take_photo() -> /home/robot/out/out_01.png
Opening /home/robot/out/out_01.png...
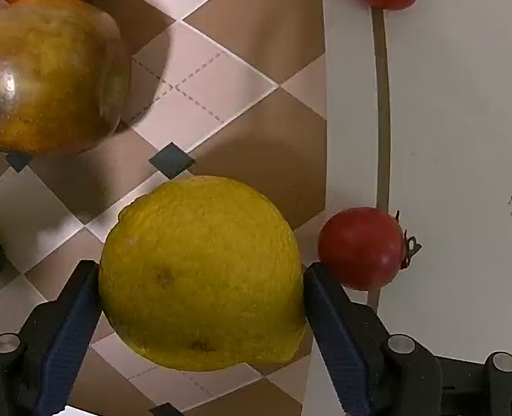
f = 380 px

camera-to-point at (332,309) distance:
92 mm
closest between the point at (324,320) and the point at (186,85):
The point at (324,320)
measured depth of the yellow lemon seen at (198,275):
93 mm
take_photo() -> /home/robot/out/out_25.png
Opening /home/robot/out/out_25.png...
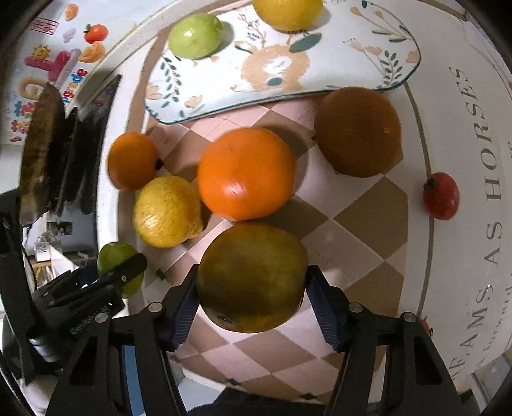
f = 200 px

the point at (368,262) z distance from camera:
121 mm
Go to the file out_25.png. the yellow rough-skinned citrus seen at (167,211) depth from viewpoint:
127 mm
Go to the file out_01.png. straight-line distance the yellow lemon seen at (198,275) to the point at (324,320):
34 mm
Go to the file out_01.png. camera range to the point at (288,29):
131 mm
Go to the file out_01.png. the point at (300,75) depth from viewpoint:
132 mm
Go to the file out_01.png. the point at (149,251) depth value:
95 mm
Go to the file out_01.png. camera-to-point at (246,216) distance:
101 mm
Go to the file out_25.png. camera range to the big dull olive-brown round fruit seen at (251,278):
82 mm
